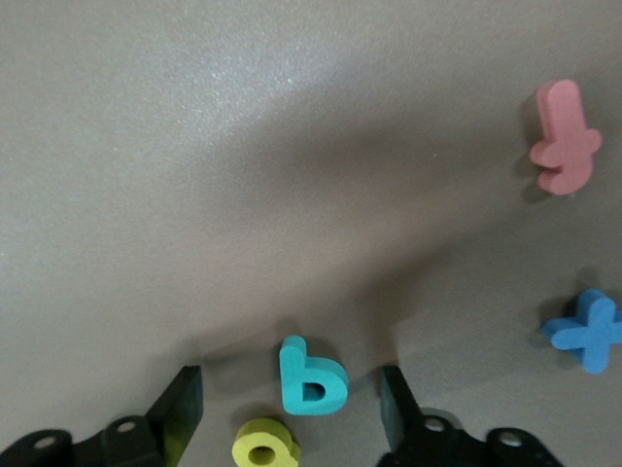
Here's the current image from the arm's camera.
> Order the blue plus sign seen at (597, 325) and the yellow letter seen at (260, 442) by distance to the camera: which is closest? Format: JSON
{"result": "blue plus sign"}
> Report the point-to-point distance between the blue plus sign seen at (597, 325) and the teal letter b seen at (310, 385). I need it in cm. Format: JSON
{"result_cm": 10.7}
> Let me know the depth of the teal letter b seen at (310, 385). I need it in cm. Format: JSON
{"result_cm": 15.1}
